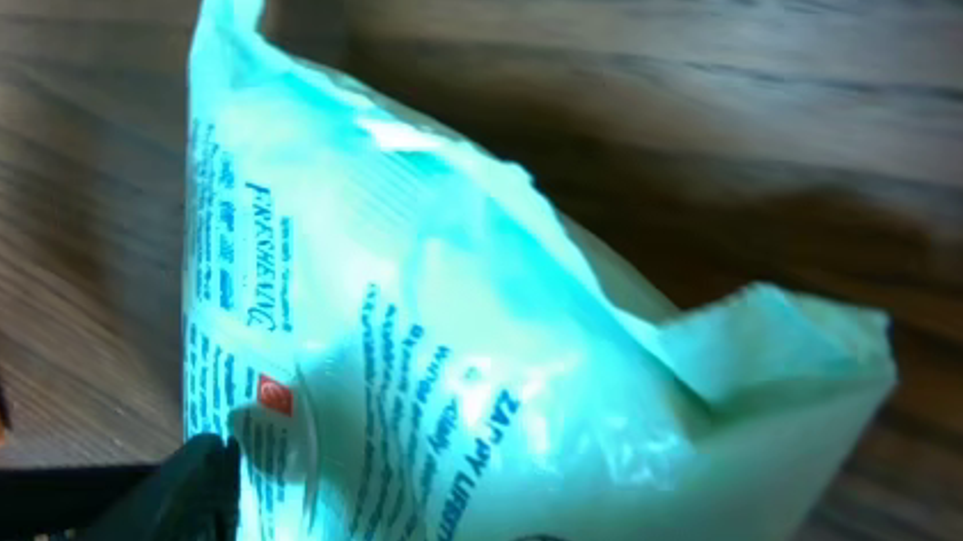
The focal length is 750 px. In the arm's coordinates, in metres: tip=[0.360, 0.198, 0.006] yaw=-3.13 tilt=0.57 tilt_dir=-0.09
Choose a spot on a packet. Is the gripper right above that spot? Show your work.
Packet: pixel (546, 448)
Where the gripper would land: (409, 476)
Gap right in the image ≈ 0.022 m
Gap up in the image ≈ 0.022 m
Image right, in the arm's axes = (cos(yaw), sin(yaw)) = (cos(-3.13), sin(-3.13)) = (-1.000, -0.012)
Image up, in the arm's axes = (-sin(yaw), cos(yaw)) = (0.012, -1.000)
Move = gap right × image right + gap up × image up = 0.022 × (-1.000, -0.012) + 0.022 × (0.012, -1.000) = (-0.022, -0.022) m
Target = tip + move = (0.360, 0.198) + (-0.022, -0.022) = (0.338, 0.176) m
Distance to move = √((-0.022)² + (-0.022)²) = 0.031 m
Lined up (within 0.02 m)? 0.031 ≥ 0.02, so no
